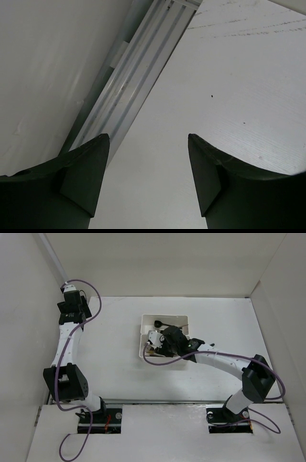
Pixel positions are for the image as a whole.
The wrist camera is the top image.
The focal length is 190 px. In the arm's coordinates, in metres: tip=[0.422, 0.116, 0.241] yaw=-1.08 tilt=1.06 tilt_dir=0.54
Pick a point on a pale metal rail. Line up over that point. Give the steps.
Pale metal rail: at (138, 71)
Where the gripper would land: (161, 144)
Gap right in the image ≈ -0.048 m
Gap up in the image ≈ 0.160 m
Image right, in the arm's axes = (cos(yaw), sin(yaw)) = (cos(-1.08), sin(-1.08)) = (0.471, -0.882)
Image up, in the arm's axes = (-sin(yaw), cos(yaw)) = (0.882, 0.471)
Move = gap right * image right + gap up * image up = -0.048 * (0.471, -0.882) + 0.160 * (0.882, 0.471) = (0.119, 0.118) m
Target = tip + move = (0.422, 0.116) + (0.119, 0.118) = (0.541, 0.234) m
Distance to move = sqrt(0.119^2 + 0.118^2) = 0.168 m
Lined up before the move (within 0.02 m)? 0.168 >= 0.02, so no
